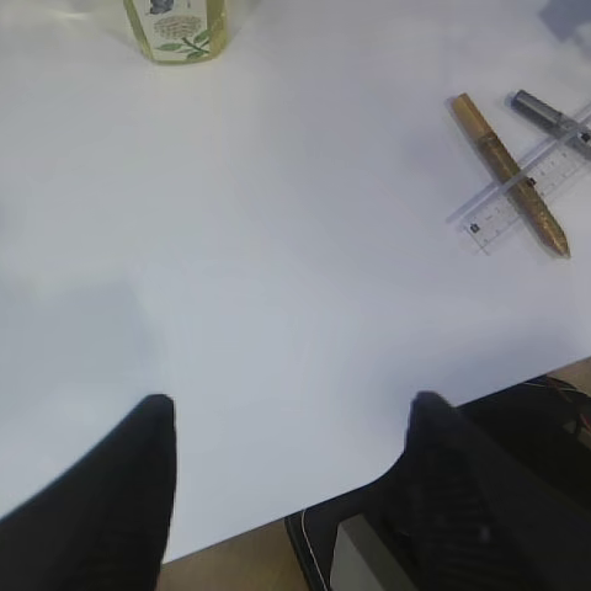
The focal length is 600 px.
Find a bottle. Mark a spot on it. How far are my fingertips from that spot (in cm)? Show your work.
Where the fingertips would meet: pixel (292, 435), depth ≈ 12.0 cm
Bottle: pixel (177, 31), depth ≈ 37.1 cm
Ahead = object depth - fingertip depth = 37.1 - 12.0 = 25.1 cm
Right of the fingertips ≈ -6.5 cm
Down from the fingertips ≈ -18.1 cm
Straight-line distance = √(ahead² + right² + down²) = √(25.1² + (-6.5)² + (-18.1)²) = 31.6 cm
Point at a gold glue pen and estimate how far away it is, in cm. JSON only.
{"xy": [522, 193], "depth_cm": 40.3}
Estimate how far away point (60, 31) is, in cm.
41.6
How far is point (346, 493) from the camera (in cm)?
38.1
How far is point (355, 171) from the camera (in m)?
0.409
